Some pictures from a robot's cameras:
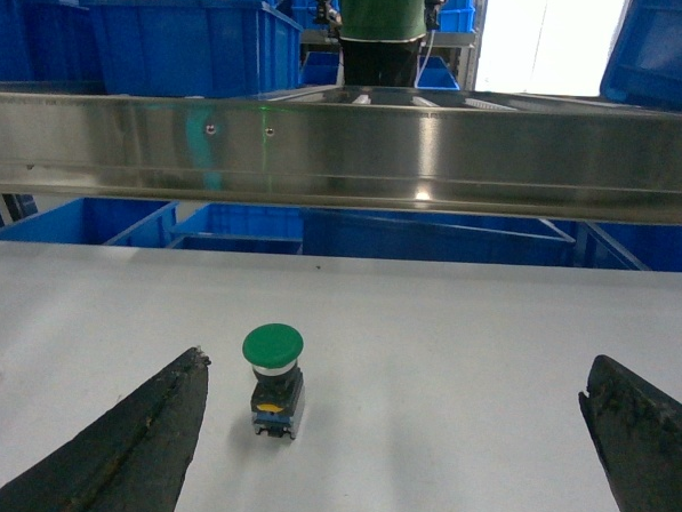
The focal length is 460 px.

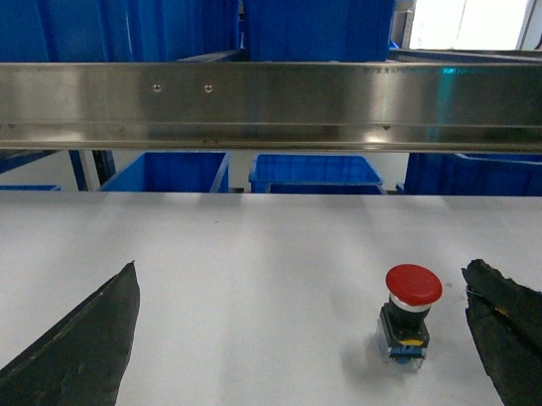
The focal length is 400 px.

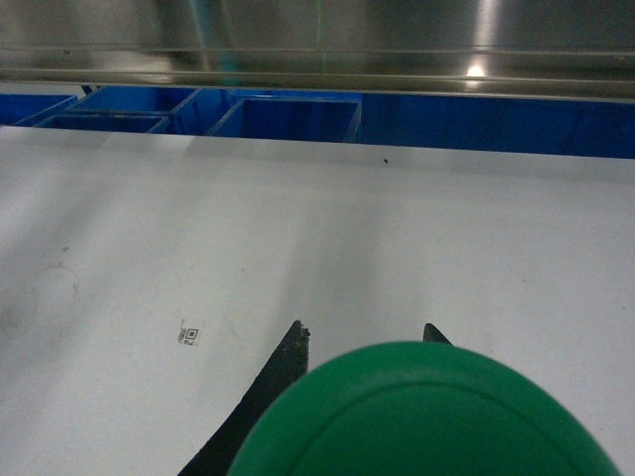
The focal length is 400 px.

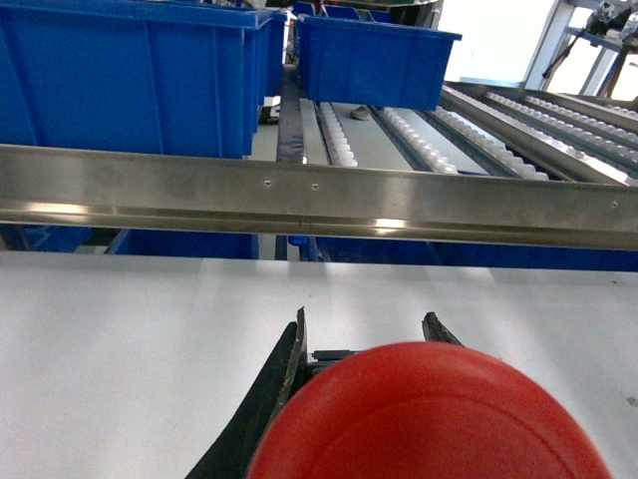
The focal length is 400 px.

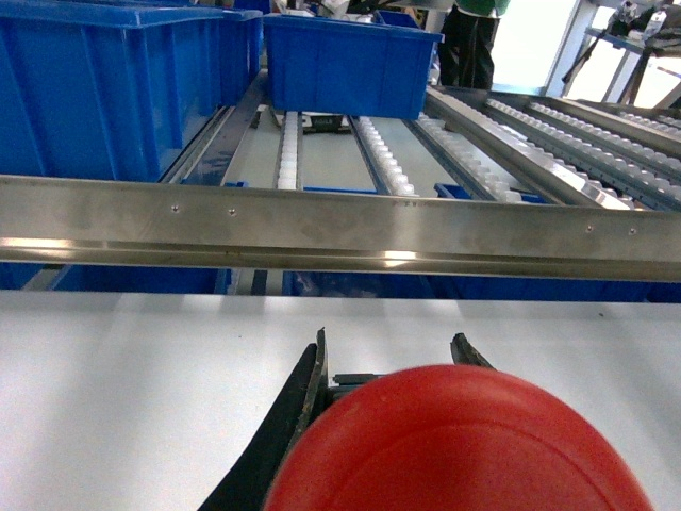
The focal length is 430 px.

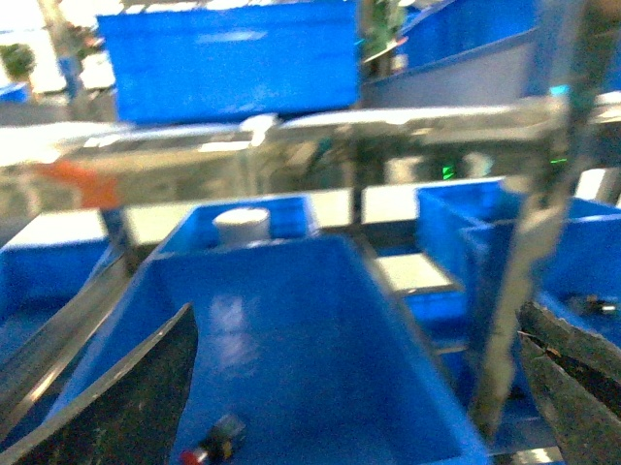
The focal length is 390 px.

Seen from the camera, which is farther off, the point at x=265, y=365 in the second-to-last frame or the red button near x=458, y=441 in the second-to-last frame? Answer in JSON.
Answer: {"result": "point at x=265, y=365 in the second-to-last frame"}
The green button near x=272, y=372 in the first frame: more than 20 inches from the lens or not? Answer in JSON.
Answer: {"result": false}
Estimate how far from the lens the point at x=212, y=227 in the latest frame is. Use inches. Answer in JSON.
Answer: {"result_in": 43}
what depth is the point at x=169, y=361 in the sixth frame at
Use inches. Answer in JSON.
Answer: {"result_in": 3}
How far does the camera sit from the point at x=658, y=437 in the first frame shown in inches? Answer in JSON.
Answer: {"result_in": 3}
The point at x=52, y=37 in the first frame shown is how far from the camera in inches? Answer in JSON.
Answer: {"result_in": 35}
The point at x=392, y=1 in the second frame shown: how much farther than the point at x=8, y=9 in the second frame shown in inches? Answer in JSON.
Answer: {"result_in": 16}
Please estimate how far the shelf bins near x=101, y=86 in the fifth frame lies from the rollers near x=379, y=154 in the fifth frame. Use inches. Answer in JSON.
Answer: {"result_in": 16}
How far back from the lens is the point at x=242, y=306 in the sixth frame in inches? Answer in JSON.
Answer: {"result_in": 28}
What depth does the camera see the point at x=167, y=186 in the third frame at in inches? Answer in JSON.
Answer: {"result_in": 15}
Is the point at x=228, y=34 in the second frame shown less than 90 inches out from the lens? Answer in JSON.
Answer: {"result": true}
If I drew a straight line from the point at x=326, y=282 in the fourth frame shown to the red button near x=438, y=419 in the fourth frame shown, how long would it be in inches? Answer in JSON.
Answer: {"result_in": 20}
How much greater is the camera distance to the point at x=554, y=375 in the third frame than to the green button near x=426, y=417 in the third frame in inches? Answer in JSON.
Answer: {"result_in": 7}
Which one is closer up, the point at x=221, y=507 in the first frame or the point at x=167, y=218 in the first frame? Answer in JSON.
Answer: {"result": "point at x=221, y=507 in the first frame"}
